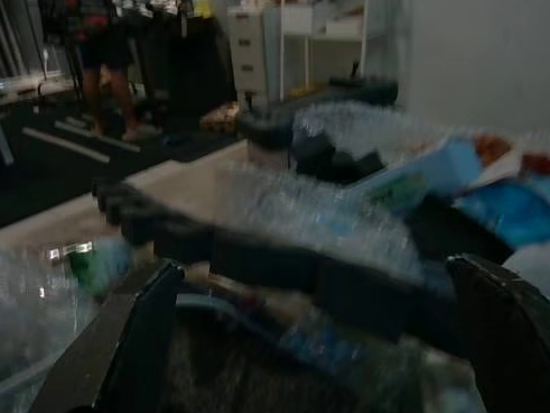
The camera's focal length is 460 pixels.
- Tell me how far into the scene the surface at (x=522, y=350) sits, measured from the camera.
- about 78mm
- Tell me how far into the scene the surface at (x=459, y=205) sits, measured from the camera.
- about 262mm
- Tell me how far into the scene the surface at (x=410, y=212) sits, measured from the camera.
- about 274mm
- Tell me how far into the scene the surface at (x=177, y=284) sits, measured from the camera.
- about 108mm
